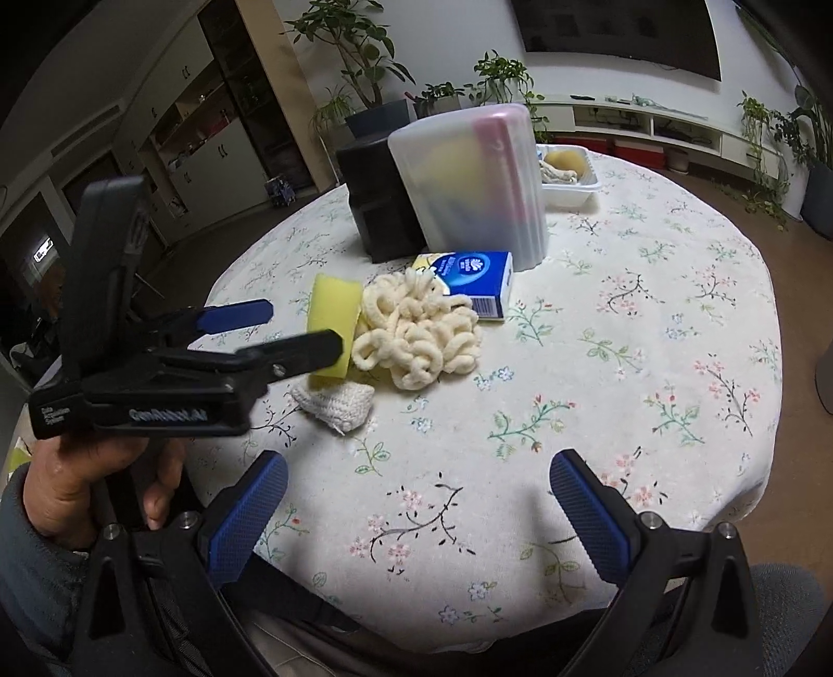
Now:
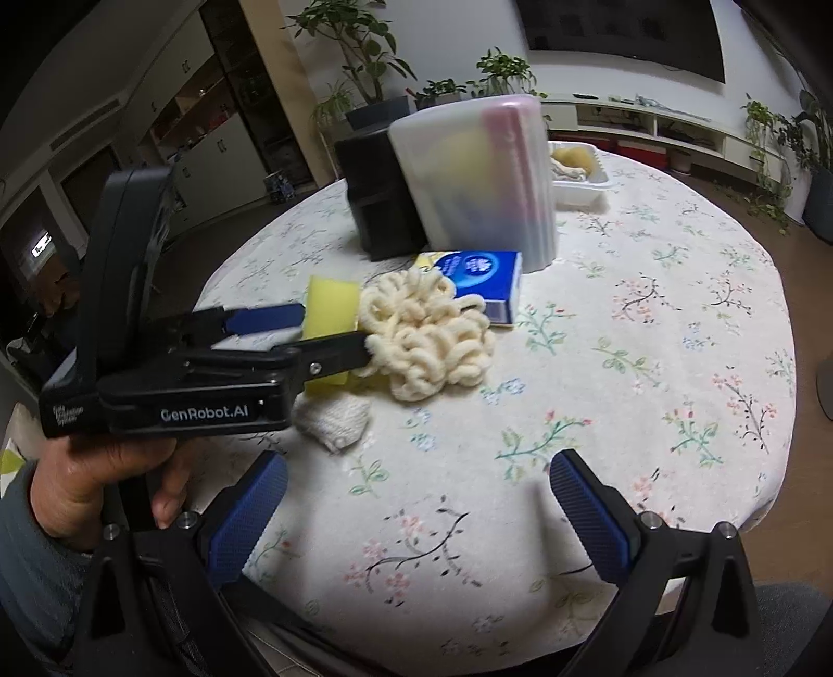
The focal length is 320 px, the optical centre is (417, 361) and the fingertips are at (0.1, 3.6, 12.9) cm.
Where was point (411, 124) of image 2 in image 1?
[407, 134]
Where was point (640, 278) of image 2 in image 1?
[625, 274]
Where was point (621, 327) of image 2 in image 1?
[605, 320]
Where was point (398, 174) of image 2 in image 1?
[397, 181]
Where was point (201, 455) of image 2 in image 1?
[213, 445]
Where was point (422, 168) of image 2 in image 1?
[418, 175]
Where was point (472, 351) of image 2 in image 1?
[466, 343]
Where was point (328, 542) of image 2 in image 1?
[335, 518]
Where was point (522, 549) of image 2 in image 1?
[512, 519]
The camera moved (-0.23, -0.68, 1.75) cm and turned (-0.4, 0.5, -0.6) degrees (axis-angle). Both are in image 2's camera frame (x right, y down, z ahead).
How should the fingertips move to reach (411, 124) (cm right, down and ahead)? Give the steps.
Match in image 1: (407, 134)
Lens distortion: too large to triangulate
Depth by eye ≈ 16.5 cm
Right of the camera ≈ -0.4 cm
Down from the camera ≈ -15.3 cm
From the fingertips = (right, down, depth) − fingertips = (-0.4, -15.3, 16.5) − (0.1, 3.6, 12.9) = (-0.5, -18.9, 3.6) cm
If I closed now, would that point be between the fingertips? no
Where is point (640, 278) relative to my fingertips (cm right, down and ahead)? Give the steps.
Match in image 1: (625, 274)
Lens distortion: too large to triangulate
Depth by eye ≈ 18.6 cm
Right of the camera ≈ 16.2 cm
Down from the camera ≈ -6.0 cm
From the fingertips = (right, down, depth) − fingertips = (16.2, -6.0, 18.6) − (0.1, 3.6, 12.9) = (16.1, -9.6, 5.7) cm
If I closed now, would that point be between the fingertips? no
